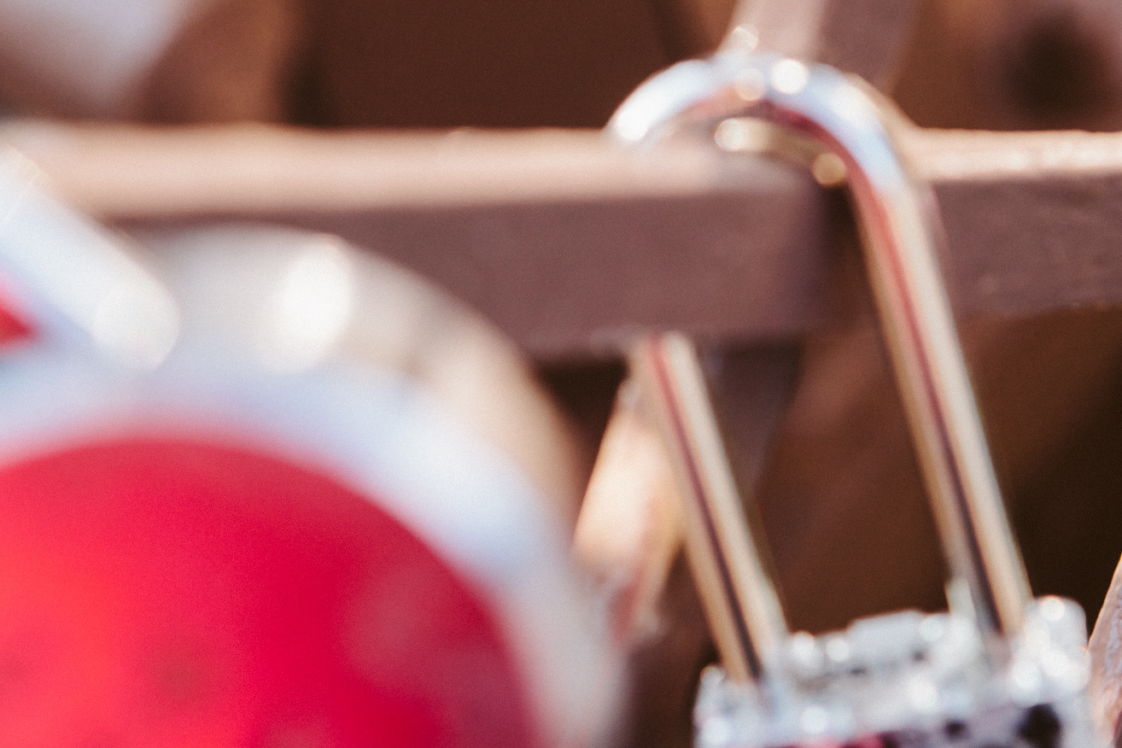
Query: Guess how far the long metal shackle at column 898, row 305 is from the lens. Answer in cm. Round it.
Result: Around 16 cm.
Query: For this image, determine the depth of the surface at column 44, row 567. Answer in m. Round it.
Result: The depth is 0.11 m.
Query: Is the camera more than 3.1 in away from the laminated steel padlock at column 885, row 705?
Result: Yes.
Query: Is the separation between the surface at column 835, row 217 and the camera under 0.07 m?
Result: No.
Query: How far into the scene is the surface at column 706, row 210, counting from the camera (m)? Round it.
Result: Depth: 0.15 m.
